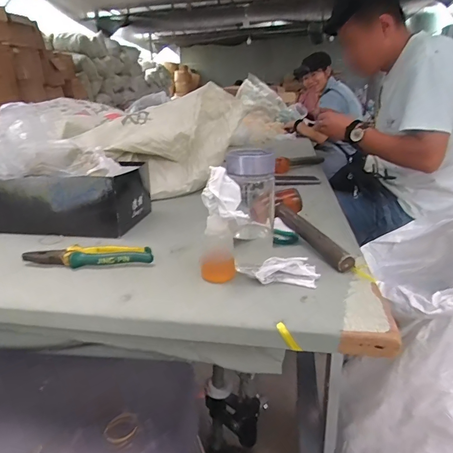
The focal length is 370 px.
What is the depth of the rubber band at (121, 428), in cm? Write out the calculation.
Edges: (136, 414), (108, 442)
Physical size parallel to the image plane ≈ 5.4 cm
Apparent size = sqrt((136 - 108)^2 + (442 - 414)^2) = 40 px
Distance from the camera = focal length * physical size / apparent size = 370 * 5.4 / 40 = 50.0 cm
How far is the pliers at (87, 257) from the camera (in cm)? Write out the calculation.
Edges: (23, 260), (152, 252)
Physical size parallel to the image plane ≈ 20.3 cm
Apparent size = sqrt((152 - 23)^2 + (260 - 252)^2) = 129 px
Distance from the camera = focal length * physical size / apparent size = 370 * 20.3 / 129 = 58.2 cm
